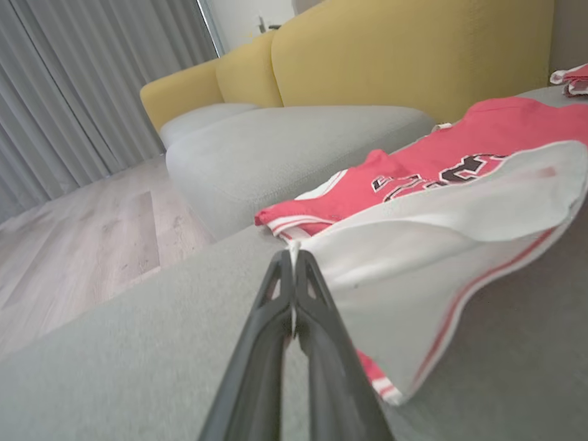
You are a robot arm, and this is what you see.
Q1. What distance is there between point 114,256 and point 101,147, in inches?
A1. approx 91.4 inches

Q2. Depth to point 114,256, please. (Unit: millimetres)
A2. Around 1385 millimetres.

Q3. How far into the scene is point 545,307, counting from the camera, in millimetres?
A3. Depth: 177 millimetres.

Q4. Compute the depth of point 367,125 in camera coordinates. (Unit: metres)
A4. I'd say 0.716 metres.

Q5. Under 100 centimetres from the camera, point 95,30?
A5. no

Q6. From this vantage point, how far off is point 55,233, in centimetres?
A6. About 201.1 centimetres.

